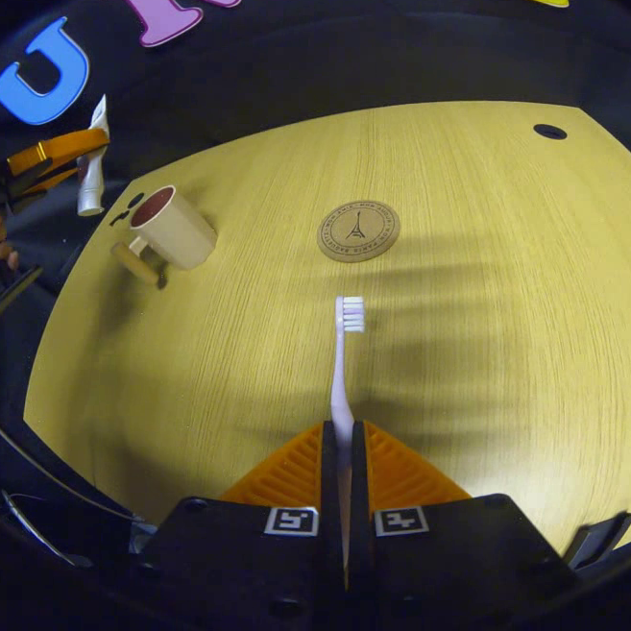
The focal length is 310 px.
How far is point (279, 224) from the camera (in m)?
0.384
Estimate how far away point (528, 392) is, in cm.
19.6
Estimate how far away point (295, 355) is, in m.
0.278
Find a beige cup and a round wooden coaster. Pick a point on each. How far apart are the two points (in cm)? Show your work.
Beige cup: at (173, 230), depth ~ 33.4 cm
Round wooden coaster: at (356, 233), depth ~ 33.2 cm
Offset across the image ~ 22.0 cm
Depth offset = 33.4 - 33.2 = 0.2 cm
Distance = sqrt(offset across the image**2 + depth offset**2) = sqrt(22.0**2 + 0.2**2) = 22.0 cm
